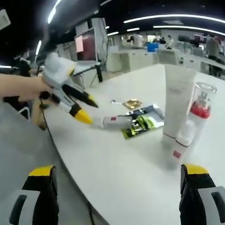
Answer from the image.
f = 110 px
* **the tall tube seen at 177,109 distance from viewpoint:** 19 centimetres
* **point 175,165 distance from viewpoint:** 18 centimetres
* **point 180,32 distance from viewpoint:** 342 centimetres
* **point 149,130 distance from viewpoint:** 31 centimetres
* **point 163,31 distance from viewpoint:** 391 centimetres
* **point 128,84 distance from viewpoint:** 63 centimetres
